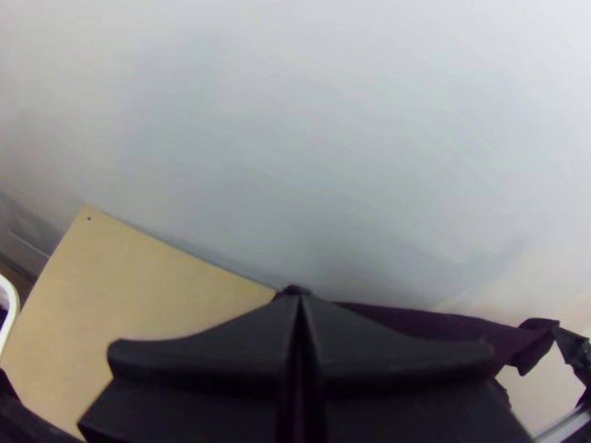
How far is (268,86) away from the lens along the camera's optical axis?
0.30 m

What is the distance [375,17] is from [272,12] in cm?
10.8

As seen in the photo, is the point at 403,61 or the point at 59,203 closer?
the point at 403,61

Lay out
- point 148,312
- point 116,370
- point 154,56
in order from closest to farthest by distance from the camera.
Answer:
1. point 116,370
2. point 154,56
3. point 148,312

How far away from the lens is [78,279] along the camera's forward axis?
1.171 ft

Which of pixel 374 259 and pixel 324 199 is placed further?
pixel 374 259

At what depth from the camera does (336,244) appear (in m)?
0.49

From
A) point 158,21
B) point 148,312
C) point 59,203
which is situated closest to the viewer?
point 158,21

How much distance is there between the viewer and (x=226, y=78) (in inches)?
11.58

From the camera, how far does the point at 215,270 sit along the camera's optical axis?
1.675 ft

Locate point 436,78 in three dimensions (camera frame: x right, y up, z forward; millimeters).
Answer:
(165, 170, 273)

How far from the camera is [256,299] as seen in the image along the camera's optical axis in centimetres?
51.6

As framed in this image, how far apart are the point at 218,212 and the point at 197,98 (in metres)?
0.19

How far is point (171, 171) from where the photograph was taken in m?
0.39

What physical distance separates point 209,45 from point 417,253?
0.47m

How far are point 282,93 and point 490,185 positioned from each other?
0.34 m

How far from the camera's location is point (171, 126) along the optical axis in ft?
1.11

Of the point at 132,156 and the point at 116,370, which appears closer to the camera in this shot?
the point at 116,370

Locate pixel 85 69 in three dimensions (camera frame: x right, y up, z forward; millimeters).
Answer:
(-289, 211, 267)

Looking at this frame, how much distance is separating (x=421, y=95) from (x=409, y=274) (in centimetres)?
36.7

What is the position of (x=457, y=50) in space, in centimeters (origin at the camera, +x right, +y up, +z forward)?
(18.6, 19.9, 24.3)

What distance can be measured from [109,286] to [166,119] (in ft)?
0.92

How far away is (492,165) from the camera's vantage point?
0.34m
